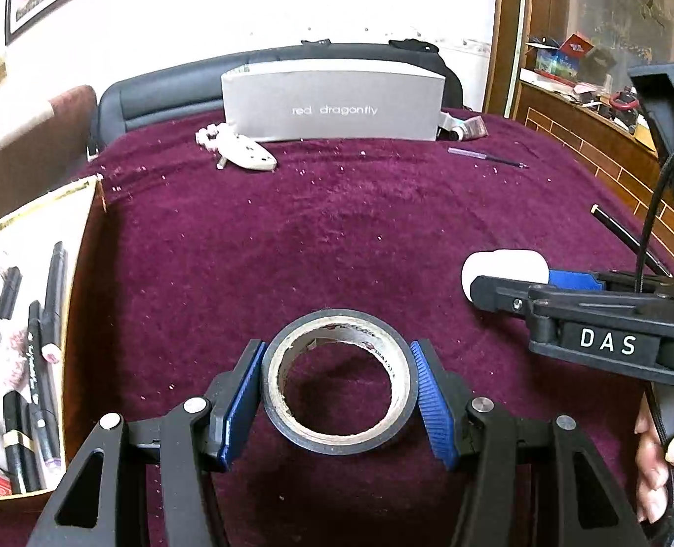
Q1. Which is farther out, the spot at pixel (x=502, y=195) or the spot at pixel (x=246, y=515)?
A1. The spot at pixel (x=502, y=195)

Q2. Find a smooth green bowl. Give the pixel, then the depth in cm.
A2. Not visible

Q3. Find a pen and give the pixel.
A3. (x=488, y=158)

